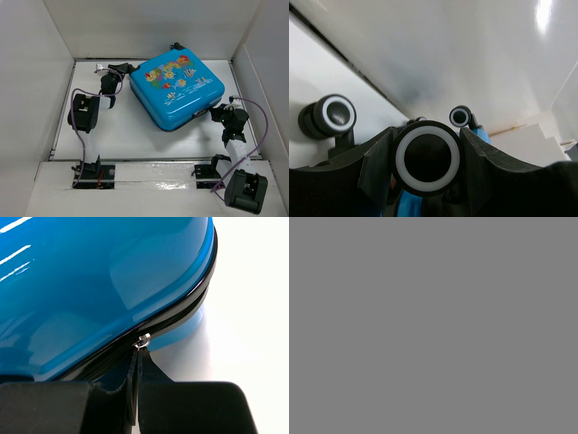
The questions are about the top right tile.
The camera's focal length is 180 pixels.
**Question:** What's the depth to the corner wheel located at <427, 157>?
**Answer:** About 12 cm from the camera.

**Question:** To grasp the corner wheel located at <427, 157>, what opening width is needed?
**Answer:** 5 cm or so.

